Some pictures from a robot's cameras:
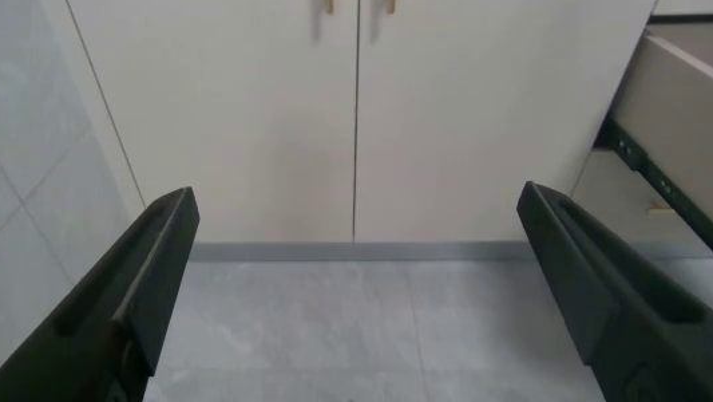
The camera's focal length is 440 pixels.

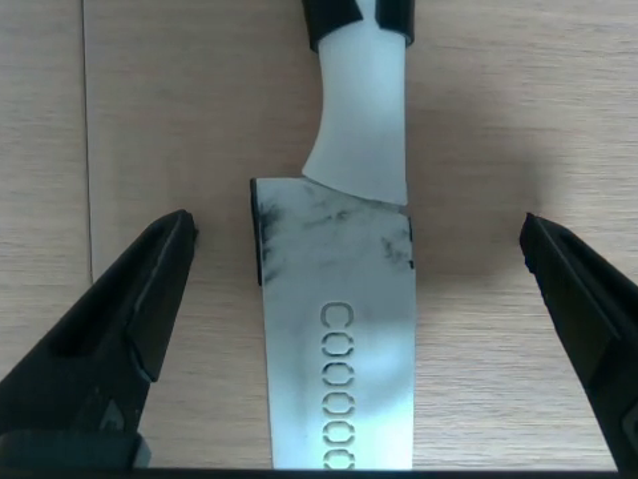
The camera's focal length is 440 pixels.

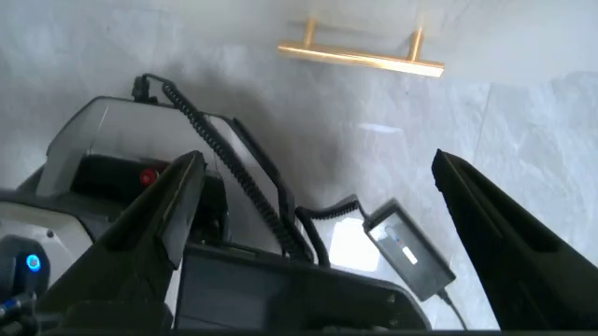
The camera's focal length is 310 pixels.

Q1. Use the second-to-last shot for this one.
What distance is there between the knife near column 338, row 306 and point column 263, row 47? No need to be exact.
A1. roughly 8 centimetres

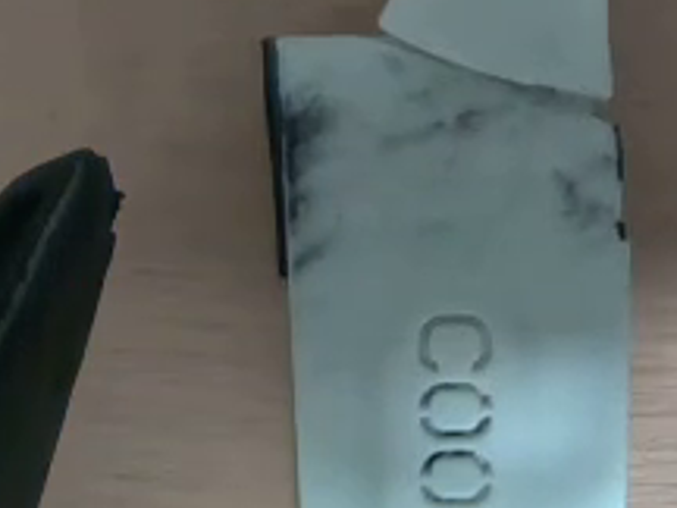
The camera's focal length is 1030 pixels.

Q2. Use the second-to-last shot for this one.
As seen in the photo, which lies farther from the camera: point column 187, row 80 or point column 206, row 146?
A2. Point column 187, row 80, by depth.

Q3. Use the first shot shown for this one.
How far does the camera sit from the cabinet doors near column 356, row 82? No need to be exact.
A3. Around 69 centimetres.

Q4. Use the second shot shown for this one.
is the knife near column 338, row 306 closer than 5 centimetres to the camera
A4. no

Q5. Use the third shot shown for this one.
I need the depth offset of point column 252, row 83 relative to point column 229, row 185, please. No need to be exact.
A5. Around 25 centimetres deeper.

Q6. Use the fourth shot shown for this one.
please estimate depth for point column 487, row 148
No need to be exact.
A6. I'd estimate 13 centimetres.

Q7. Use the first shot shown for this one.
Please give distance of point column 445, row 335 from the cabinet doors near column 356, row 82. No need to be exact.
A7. Straight line: 53 centimetres.

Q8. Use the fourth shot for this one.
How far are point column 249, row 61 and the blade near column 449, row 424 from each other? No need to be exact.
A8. Straight line: 6 centimetres.

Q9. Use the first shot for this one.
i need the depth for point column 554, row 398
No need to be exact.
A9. Looks like 78 centimetres.

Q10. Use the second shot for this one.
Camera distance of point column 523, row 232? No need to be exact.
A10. 13 centimetres from the camera.

